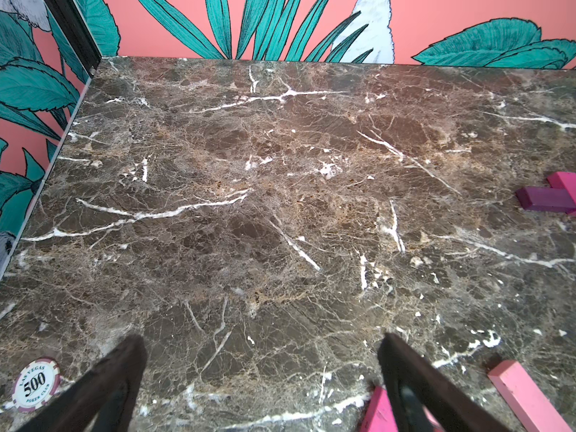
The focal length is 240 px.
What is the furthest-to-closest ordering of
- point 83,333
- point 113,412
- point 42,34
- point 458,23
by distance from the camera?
1. point 458,23
2. point 42,34
3. point 83,333
4. point 113,412

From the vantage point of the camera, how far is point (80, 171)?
0.311 meters

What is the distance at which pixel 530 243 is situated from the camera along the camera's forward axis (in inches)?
14.13

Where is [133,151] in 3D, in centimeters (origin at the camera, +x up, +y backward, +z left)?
(9.1, -33.7, 23.3)

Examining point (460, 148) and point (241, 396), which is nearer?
point (241, 396)

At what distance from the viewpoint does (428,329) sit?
0.956ft

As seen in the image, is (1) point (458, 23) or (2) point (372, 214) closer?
(2) point (372, 214)

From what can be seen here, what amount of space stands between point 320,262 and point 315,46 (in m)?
0.413

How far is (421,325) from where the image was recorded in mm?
292

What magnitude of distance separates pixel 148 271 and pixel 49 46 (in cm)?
40.7

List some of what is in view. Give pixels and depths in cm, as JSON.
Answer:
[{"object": "poker chip", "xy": [35, 380], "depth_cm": 21.0}]

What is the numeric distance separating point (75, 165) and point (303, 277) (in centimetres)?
34.9

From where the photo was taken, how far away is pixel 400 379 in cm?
8.9

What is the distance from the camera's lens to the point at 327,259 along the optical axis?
308 millimetres

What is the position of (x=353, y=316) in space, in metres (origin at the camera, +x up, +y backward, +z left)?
(-0.104, -0.284, -0.071)

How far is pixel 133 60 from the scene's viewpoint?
423 mm

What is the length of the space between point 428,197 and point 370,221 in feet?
0.325

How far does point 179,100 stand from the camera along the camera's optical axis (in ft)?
1.285
